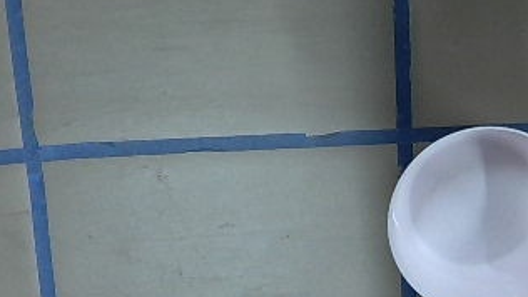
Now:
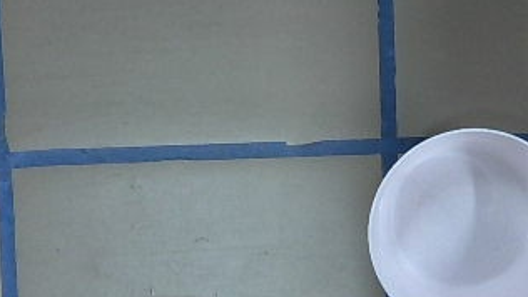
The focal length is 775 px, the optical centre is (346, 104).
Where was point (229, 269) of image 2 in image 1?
[253, 252]
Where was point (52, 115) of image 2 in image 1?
[79, 111]
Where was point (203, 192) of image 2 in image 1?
[226, 181]
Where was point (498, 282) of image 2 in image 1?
[507, 262]
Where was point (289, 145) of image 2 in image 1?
[309, 136]
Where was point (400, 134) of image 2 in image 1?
[414, 124]
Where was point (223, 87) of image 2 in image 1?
[243, 82]
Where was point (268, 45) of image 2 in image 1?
[286, 41]
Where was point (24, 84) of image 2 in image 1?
[49, 81]
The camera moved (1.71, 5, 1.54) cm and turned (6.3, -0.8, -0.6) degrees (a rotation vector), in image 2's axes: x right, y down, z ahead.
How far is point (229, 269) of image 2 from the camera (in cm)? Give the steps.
In image 1: (253, 252)
Lens distortion: small
With the camera's turn undone = (253, 252) rotated by (-6.3, 0.8, 0.6) degrees = (260, 341)
Disparity in y = 341 - 269 = 72 px
Pixels from centre = 341 - 104 = 237 px
Depth = (focal length * move down - pixels from centre * move ahead) / disparity = (775 * 5 - 237 * 1.54) / 72 = (3875 - 364.98) / 72 = 3510.02 / 72 = 48.8 cm
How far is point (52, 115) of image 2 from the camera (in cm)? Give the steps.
In image 1: (79, 111)
Lens distortion: small
With the camera's turn undone = (79, 111) rotated by (-6.3, 0.8, 0.6) degrees = (89, 194)
Disparity in y = 194 - 115 = 79 px
Pixels from centre = 194 - 104 = 90 px
Depth = (focal length * move down - pixels from centre * move ahead) / disparity = (775 * 5 - 90 * 1.54) / 79 = (3875 - 138.6) / 79 = 3736.4 / 79 = 47.3 cm
